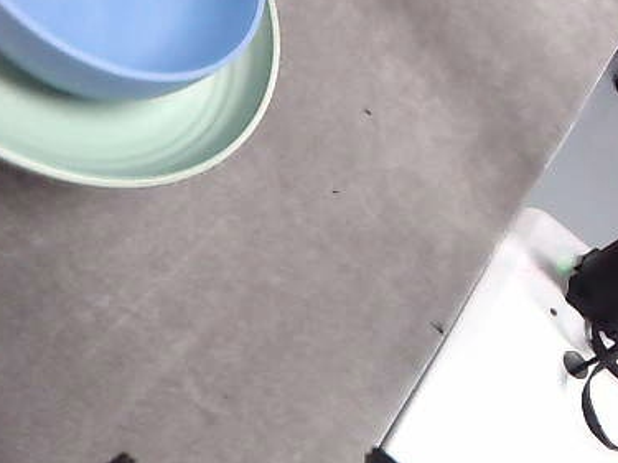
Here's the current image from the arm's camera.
| closer to camera (the spot at [304, 363] vs the spot at [406, 284]) | the spot at [304, 363] |
| the spot at [42, 305] depth from viewpoint | 345 millimeters |
| viewer distance to the spot at [234, 462] | 353 millimeters |
| larger camera distance the spot at [243, 96] or the spot at [434, 261] | the spot at [434, 261] |
| the spot at [358, 30] camera depth | 569 millimeters |
